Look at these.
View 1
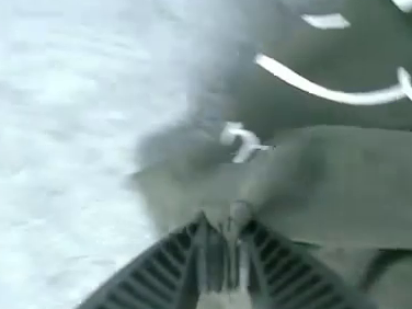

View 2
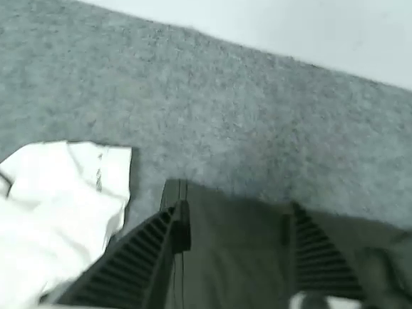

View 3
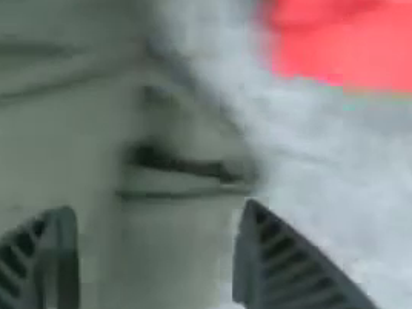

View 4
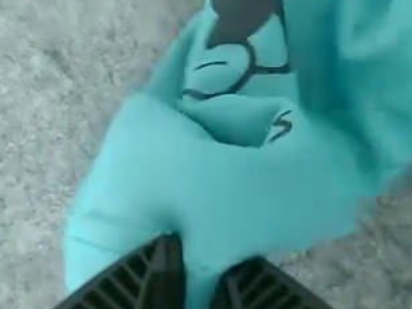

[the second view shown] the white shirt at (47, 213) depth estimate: 0.235 m
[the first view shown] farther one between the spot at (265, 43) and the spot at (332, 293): the spot at (265, 43)
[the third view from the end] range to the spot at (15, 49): 0.306 m
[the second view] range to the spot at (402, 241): 0.271 m
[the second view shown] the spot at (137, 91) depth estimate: 0.305 m
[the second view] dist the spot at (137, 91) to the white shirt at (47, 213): 0.134 m
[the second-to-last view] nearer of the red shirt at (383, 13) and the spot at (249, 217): the spot at (249, 217)
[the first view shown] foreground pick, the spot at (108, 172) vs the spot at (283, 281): the spot at (283, 281)
